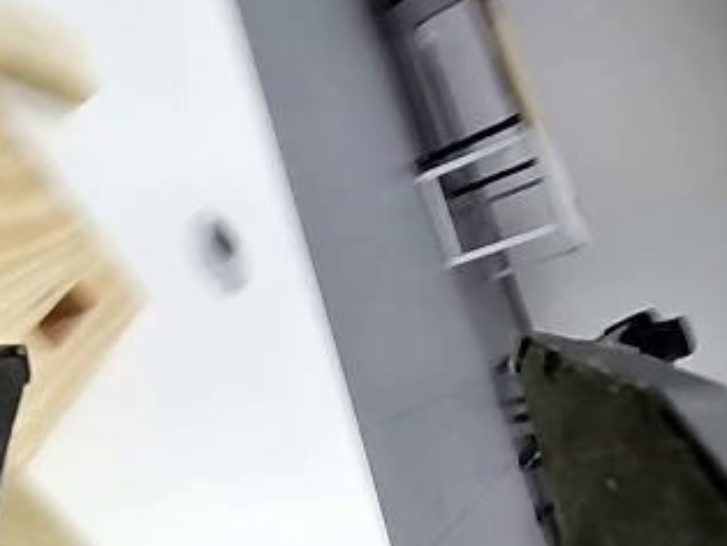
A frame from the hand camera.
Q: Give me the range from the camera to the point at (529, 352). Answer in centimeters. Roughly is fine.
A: 10 cm.
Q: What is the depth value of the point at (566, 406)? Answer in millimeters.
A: 90 mm.
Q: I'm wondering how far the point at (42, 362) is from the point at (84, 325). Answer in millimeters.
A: 26 mm.
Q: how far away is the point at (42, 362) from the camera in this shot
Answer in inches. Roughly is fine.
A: 9 in.
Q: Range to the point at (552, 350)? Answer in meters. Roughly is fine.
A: 0.09 m.
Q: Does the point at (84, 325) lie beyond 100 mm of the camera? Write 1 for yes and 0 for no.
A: 1
